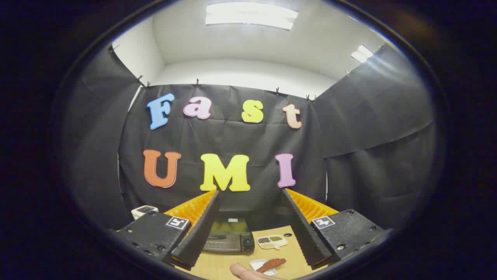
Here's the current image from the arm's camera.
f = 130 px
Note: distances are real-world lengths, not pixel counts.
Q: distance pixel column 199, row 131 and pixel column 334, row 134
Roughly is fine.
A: My estimate is 111 centimeters.
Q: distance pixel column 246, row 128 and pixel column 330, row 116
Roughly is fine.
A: My estimate is 79 centimeters.
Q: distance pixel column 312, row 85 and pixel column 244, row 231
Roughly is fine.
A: My estimate is 232 centimeters.
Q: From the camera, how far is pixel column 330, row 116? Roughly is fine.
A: That's 96 centimeters.
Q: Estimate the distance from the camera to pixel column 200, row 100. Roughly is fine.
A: Estimated at 97 centimeters.
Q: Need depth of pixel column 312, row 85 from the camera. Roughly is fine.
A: It's about 173 centimeters away.
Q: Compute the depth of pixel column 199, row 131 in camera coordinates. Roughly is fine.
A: About 89 centimeters from the camera.
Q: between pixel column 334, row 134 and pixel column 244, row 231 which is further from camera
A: It's pixel column 334, row 134.
